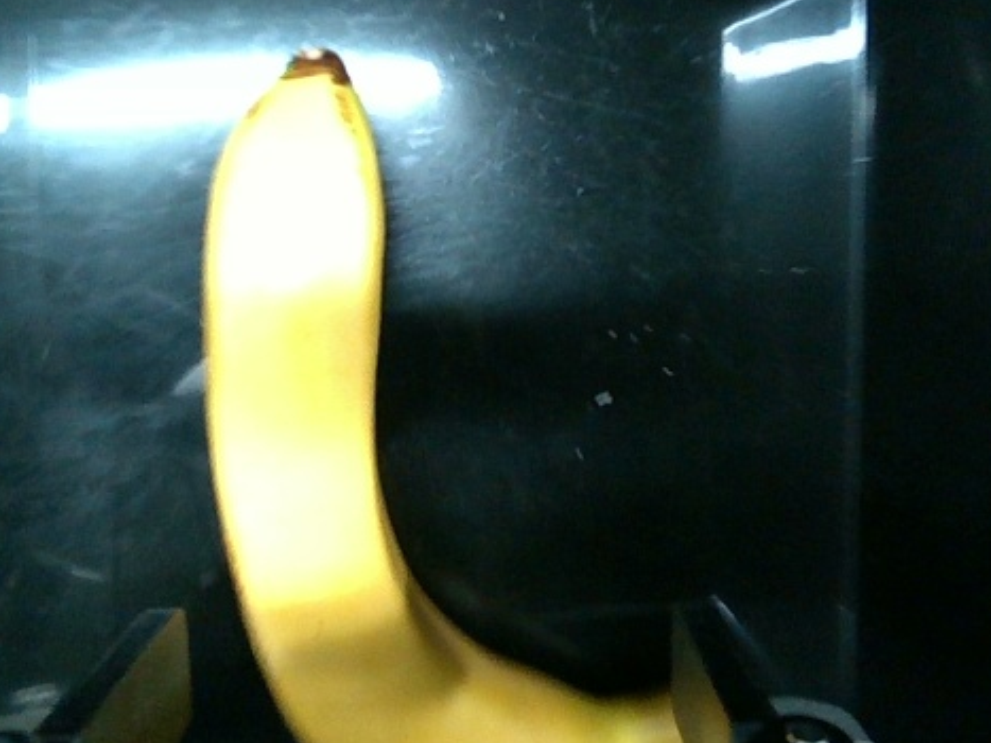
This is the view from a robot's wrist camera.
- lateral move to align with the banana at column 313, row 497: left: 2.3 centimetres
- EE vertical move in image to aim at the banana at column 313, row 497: up
